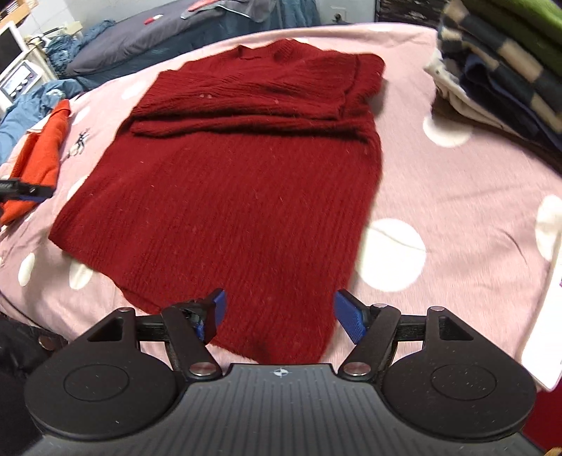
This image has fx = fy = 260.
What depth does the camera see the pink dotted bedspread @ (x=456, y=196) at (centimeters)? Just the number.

22.0

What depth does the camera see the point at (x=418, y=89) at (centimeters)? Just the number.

30.6

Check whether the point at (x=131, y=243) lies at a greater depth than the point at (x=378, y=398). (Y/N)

Y

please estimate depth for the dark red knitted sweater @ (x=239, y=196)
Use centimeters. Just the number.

27.2

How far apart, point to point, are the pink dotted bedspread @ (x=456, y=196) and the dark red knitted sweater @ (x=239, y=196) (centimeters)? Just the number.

22.8

